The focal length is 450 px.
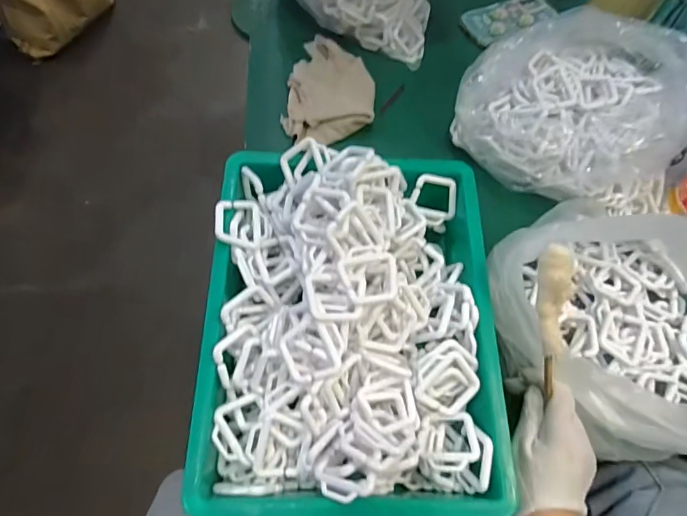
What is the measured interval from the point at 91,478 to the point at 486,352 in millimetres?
1234

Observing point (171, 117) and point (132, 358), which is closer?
point (132, 358)

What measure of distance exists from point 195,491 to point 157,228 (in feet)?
4.058

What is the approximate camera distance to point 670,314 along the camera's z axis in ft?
1.625

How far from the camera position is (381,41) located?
674 millimetres

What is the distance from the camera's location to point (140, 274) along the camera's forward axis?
1.396 m

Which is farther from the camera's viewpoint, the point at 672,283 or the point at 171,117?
the point at 171,117

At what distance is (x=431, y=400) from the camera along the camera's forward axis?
1.327ft

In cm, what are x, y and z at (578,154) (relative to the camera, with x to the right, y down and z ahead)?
(28.0, -12.3, 53.4)

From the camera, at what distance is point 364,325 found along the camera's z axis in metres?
0.399

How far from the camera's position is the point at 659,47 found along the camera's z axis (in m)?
0.545

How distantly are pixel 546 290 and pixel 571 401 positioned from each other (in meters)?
0.112

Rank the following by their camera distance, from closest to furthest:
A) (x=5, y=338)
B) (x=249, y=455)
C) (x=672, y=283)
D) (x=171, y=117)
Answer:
(x=249, y=455)
(x=672, y=283)
(x=5, y=338)
(x=171, y=117)

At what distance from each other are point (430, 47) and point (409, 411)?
1.855 feet

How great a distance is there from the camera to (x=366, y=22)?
65.1cm

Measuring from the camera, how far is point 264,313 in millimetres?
438

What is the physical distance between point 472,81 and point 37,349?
51.70 inches

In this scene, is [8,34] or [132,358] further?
[8,34]

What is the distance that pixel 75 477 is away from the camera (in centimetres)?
118.1

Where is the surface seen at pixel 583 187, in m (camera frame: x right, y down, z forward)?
(0.289, -0.085, 0.541)

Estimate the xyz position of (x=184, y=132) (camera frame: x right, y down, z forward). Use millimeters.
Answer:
(-557, -439, 1572)

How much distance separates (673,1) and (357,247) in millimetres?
571

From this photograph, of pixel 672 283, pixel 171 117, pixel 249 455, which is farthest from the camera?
pixel 171 117
